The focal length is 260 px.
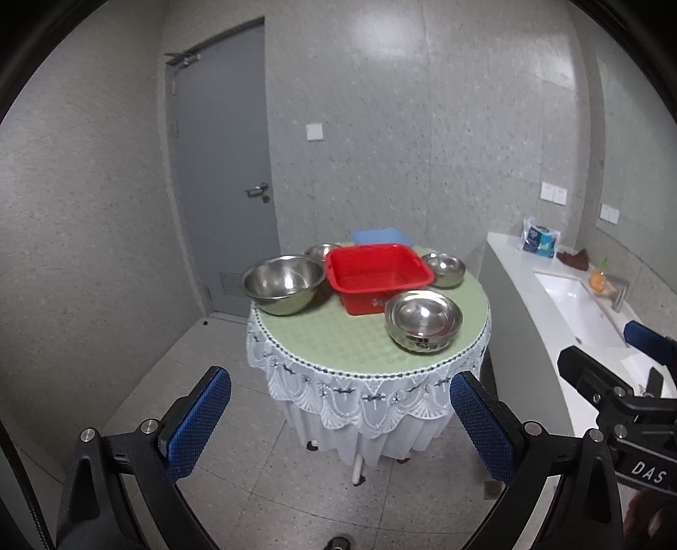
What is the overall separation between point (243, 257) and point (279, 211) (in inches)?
17.75

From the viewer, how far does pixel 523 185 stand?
0.952 m

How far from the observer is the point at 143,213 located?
1327 mm

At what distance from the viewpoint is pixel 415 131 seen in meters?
0.972

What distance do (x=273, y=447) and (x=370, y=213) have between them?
1.245m

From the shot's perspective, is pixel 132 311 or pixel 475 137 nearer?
pixel 475 137

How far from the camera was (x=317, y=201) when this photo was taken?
1263 mm

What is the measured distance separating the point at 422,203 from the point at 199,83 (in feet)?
4.738

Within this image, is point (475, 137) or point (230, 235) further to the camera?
point (230, 235)

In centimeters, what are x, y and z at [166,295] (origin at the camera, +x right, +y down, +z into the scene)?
(-131.7, 5.8, 164.8)

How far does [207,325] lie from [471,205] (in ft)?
6.643

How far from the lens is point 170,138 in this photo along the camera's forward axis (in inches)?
49.22

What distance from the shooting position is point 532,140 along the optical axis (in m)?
0.826

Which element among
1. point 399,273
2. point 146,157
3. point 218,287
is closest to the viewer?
point 399,273

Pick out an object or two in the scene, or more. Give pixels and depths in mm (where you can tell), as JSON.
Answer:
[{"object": "grey door", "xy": [220, 169], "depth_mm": 1301}, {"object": "smaller steel bowl", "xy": [318, 251]}, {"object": "round bench", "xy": [339, 343]}, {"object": "large steel bowl", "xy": [284, 283]}, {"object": "red tub", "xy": [379, 273]}]

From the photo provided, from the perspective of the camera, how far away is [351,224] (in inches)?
50.93

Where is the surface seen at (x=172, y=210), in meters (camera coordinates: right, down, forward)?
(-1.225, -0.549, 1.547)

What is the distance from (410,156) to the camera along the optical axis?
104.0 cm
